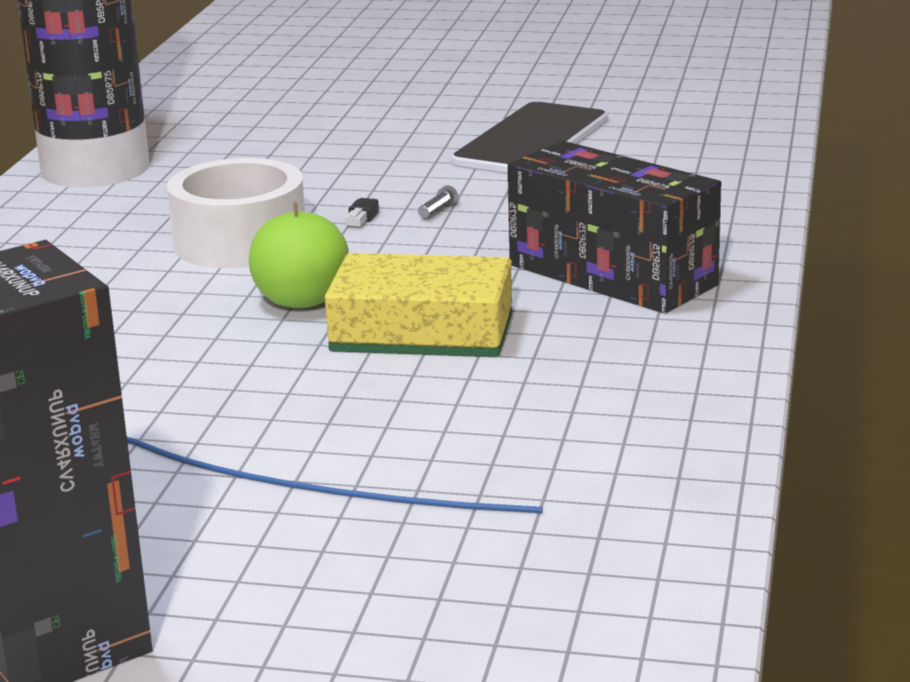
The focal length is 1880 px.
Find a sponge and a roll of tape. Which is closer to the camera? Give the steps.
Sponge: at (419, 305), depth ≈ 118.2 cm
Roll of tape: at (233, 220), depth ≈ 132.3 cm
Depths: 118.2 < 132.3
Answer: sponge
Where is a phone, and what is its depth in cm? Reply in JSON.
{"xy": [528, 134], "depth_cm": 155.7}
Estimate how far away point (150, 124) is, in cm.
163.9
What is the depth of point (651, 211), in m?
1.219
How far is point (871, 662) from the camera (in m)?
2.154
